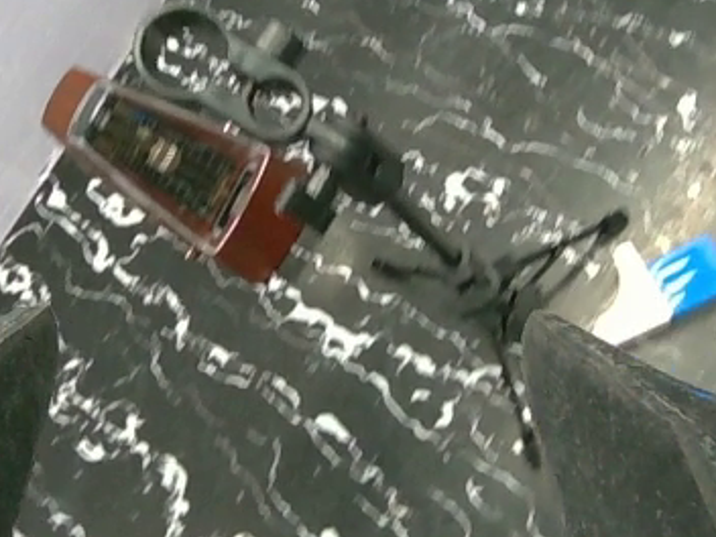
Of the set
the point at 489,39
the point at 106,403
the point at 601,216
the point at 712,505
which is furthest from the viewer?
the point at 106,403

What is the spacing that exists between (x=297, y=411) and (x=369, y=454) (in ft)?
0.191

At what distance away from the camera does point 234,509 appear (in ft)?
1.804

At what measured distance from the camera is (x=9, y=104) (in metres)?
0.610

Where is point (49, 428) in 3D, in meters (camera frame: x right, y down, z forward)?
(-0.242, 0.125, 0.614)

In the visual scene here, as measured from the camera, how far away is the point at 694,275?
45.7cm

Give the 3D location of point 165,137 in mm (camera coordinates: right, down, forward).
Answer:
(-115, -78, 466)

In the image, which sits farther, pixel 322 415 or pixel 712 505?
pixel 322 415

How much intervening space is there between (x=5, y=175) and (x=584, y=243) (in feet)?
1.508

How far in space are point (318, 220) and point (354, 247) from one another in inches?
12.97

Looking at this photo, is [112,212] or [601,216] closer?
[601,216]

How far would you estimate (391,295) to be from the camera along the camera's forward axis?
0.546 metres

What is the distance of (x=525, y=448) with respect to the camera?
49.6 cm

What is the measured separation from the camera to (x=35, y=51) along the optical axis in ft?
1.981

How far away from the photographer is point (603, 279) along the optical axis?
0.504m

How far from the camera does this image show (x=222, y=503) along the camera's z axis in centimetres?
55.4

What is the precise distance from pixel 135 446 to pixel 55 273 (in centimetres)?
16.4

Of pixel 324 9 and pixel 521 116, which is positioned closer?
pixel 521 116

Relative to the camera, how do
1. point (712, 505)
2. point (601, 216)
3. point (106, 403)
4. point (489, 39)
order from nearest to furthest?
point (712, 505), point (601, 216), point (489, 39), point (106, 403)

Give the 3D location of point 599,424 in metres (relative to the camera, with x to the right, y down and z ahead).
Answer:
(0.034, 0.022, 0.118)

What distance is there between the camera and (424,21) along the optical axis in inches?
22.96

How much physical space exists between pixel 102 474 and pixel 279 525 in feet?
0.488

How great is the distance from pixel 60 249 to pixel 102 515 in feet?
0.714
